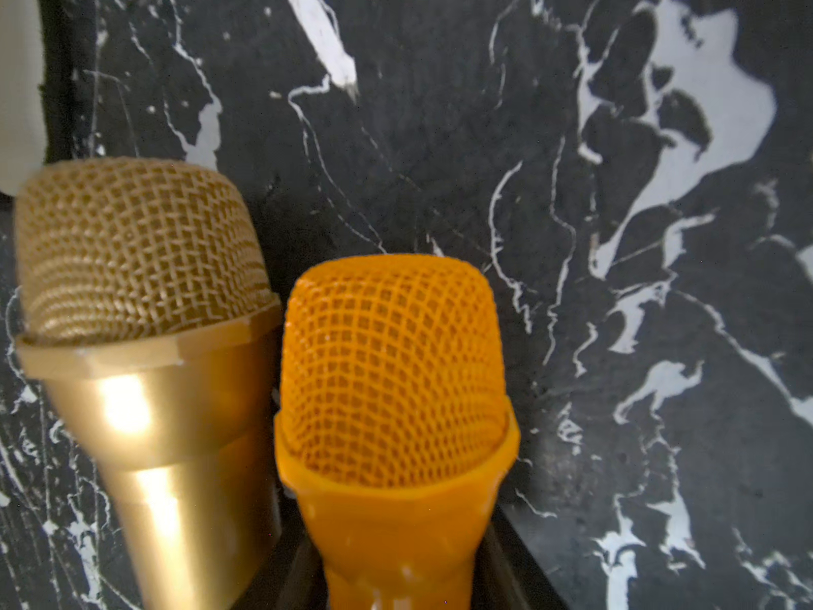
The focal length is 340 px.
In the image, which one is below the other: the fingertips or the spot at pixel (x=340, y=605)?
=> the spot at pixel (x=340, y=605)
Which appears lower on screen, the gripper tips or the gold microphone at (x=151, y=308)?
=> the gripper tips
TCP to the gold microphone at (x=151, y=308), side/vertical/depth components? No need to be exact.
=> 44 mm to the left, 61 mm up, 9 mm back
